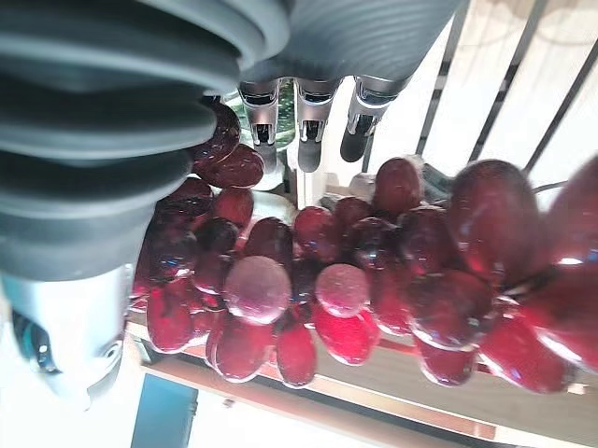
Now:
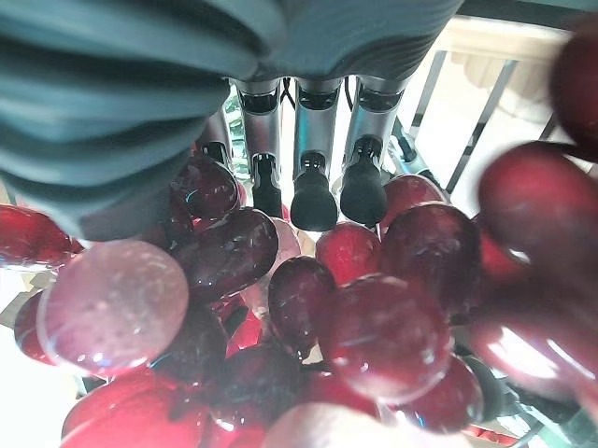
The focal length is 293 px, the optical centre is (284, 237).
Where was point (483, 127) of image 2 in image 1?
[515, 79]
